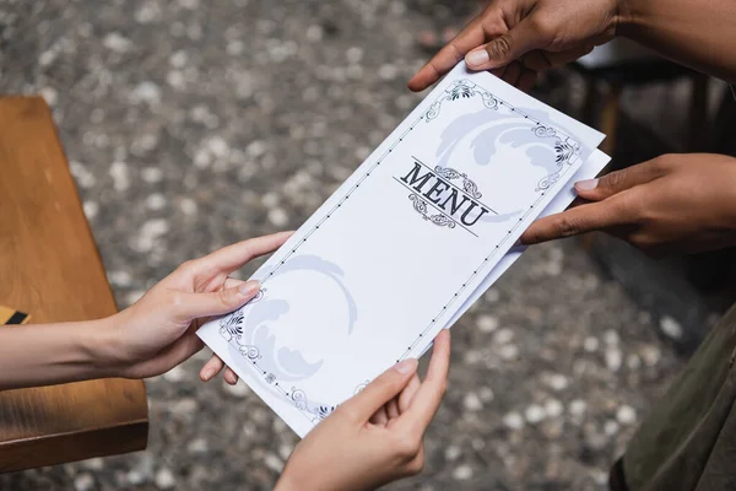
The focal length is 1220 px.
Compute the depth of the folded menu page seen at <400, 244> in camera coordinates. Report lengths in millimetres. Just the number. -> 780
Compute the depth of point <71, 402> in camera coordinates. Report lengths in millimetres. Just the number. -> 779
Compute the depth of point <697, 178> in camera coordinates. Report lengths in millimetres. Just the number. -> 758
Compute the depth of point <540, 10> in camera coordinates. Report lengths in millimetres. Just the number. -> 827
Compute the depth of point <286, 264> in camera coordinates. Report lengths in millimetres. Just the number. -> 781
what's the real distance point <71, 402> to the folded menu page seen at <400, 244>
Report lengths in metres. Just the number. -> 0.233
